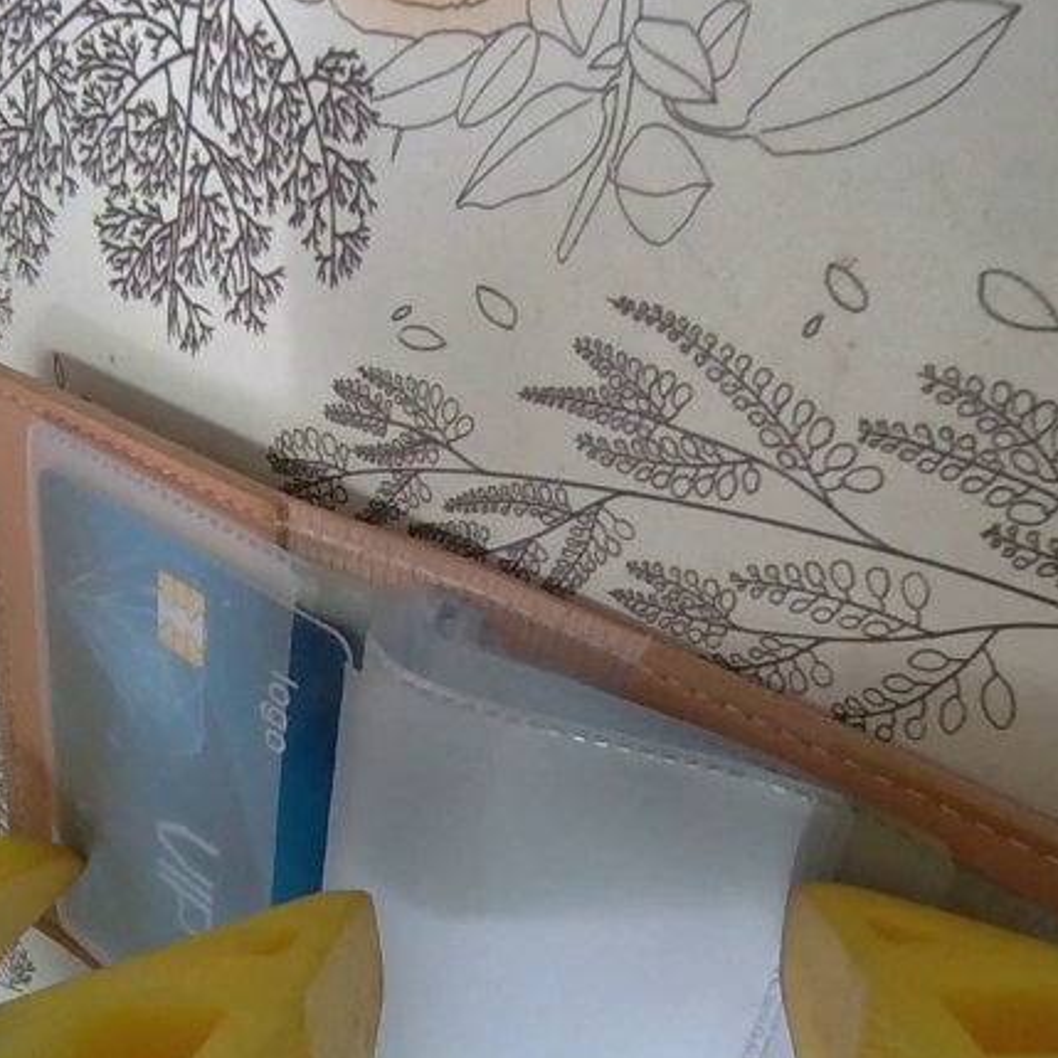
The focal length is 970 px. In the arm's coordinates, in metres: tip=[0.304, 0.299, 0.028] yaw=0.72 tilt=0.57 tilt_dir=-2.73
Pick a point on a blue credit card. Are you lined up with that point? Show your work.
Blue credit card: at (196, 686)
Going straight down, the gripper lands at: (625, 891)
Error right in the image ≈ -0.059 m
Error up in the image ≈ 0.013 m
Image right, in the arm's axes = (cos(yaw), sin(yaw)) = (cos(0.72), sin(0.72)) = (0.752, 0.659)
Image up, in the arm's axes = (-sin(yaw), cos(yaw)) = (-0.659, 0.752)
Move = error right * image right + error up * image up = -0.059 * (0.752, 0.659) + 0.013 * (-0.659, 0.752) = (-0.053, -0.029) m
Target = tip + move = (0.304, 0.299) + (-0.053, -0.029) = (0.251, 0.270) m
Length of the move = sqrt((-0.053)^2 + (-0.029)^2) = 0.060 m
Lined up (within 0.02 m)? 0.060 >= 0.02, so no
